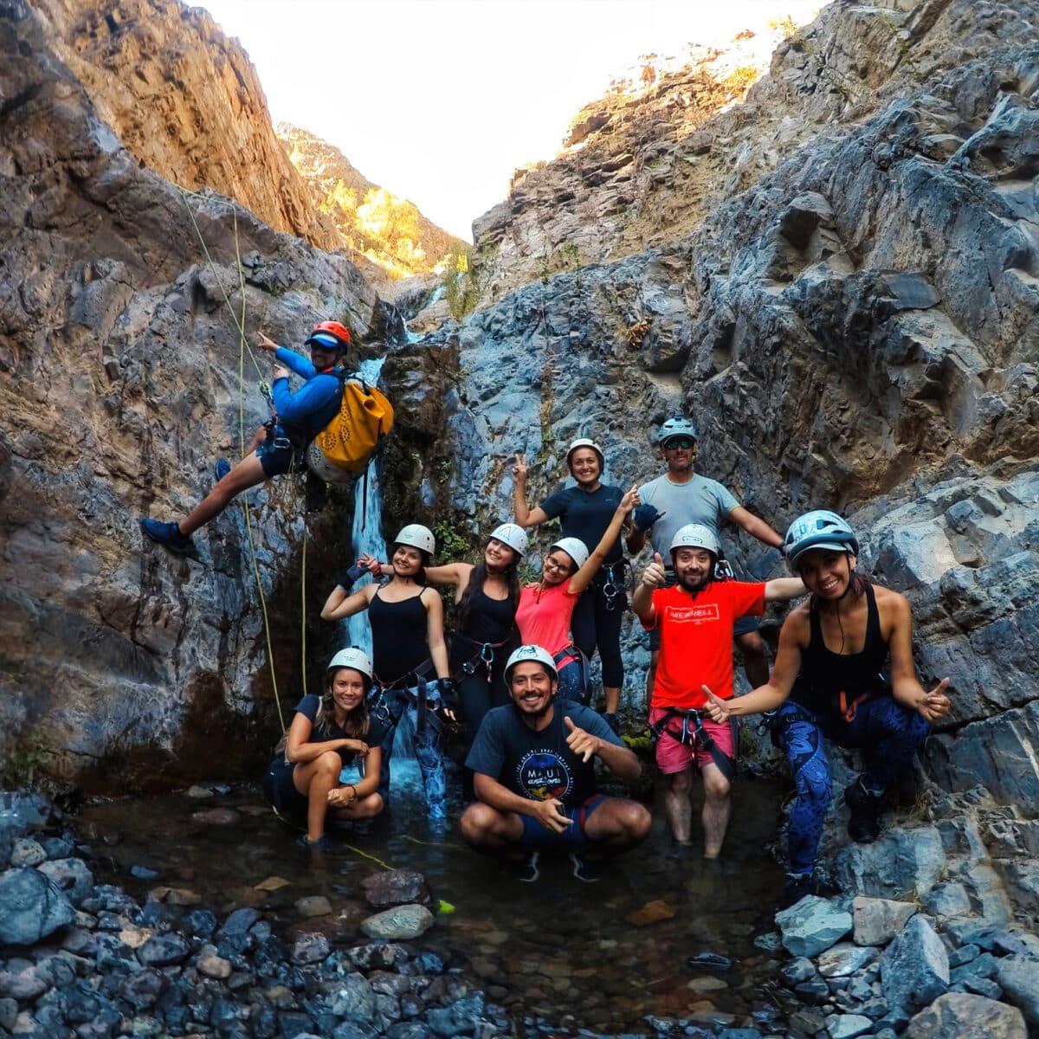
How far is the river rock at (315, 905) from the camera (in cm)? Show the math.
Opposite edges: (295, 908), (330, 904)
Real size ≈ 20.7 cm
Apparent size = √((330 - 295)² + (908 - 904)²) = 35 px
Focal length ≈ 830 px
Depth = focal length · real size / apparent size = 830 · 20.7 / 35 = 490.9 cm
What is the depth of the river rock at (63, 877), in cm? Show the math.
Opposite edges: (45, 861), (83, 899)
Real size ≈ 30.8 cm
Apparent size = √((83 - 45)² + (899 - 861)²) = 54 px
Depth = focal length · real size / apparent size = 830 · 30.8 / 54 = 473.4 cm
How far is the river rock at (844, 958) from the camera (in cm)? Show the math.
Opposite edges: (821, 976), (874, 947)
Real size ≈ 30.6 cm
Apparent size = √((874 - 821)² + (976 - 947)²) = 60 px
Depth = focal length · real size / apparent size = 830 · 30.6 / 60 = 423.3 cm
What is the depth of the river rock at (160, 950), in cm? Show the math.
Opposite edges: (137, 953), (189, 946)
Real size ≈ 26.3 cm
Apparent size = √((189 - 137)² + (953 - 946)²) = 52 px
Depth = focal length · real size / apparent size = 830 · 26.3 / 52 = 419.8 cm
